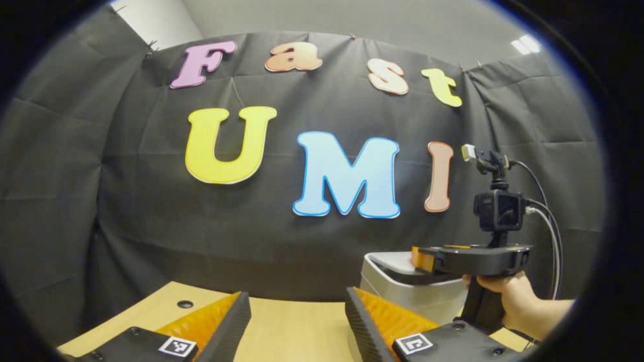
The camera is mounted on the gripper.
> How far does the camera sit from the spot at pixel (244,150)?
70.5 centimetres.
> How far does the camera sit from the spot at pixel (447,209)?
81.8 centimetres.
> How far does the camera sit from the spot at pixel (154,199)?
61.2 centimetres.
